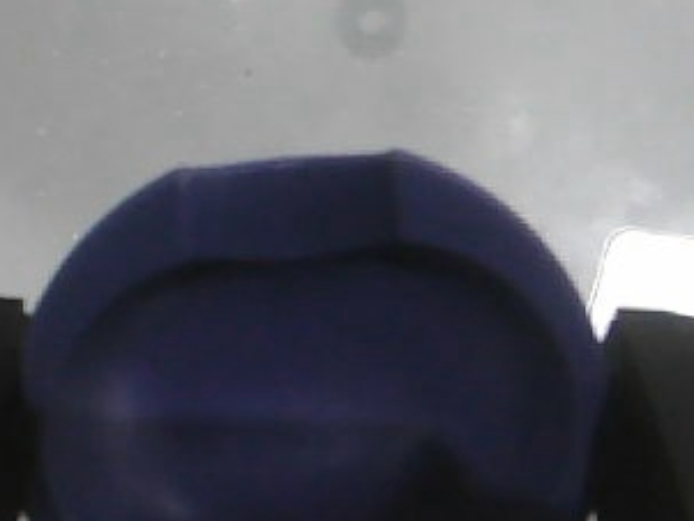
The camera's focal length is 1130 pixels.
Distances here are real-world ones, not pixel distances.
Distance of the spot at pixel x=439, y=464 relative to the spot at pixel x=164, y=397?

29 millimeters

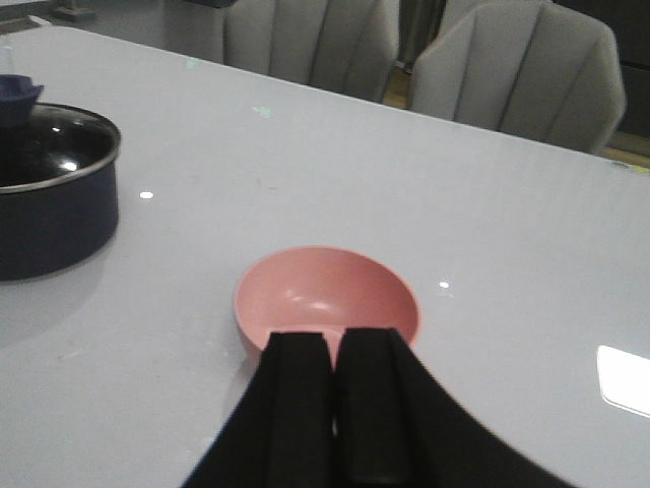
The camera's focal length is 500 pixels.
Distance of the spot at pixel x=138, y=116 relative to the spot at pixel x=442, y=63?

767 millimeters

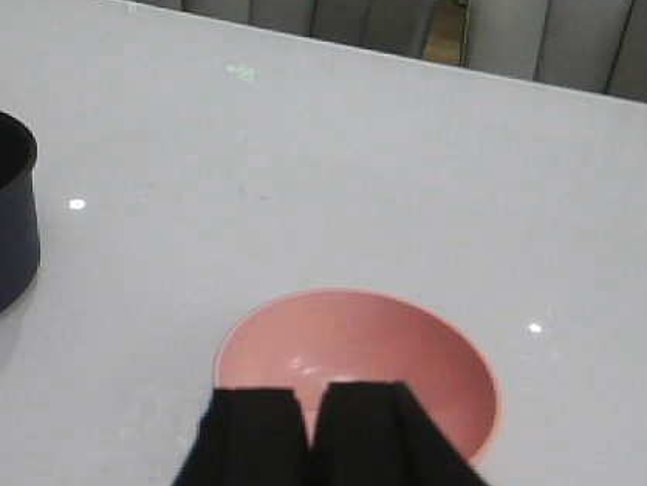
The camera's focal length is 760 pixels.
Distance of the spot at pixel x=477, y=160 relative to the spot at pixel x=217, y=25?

420 millimeters

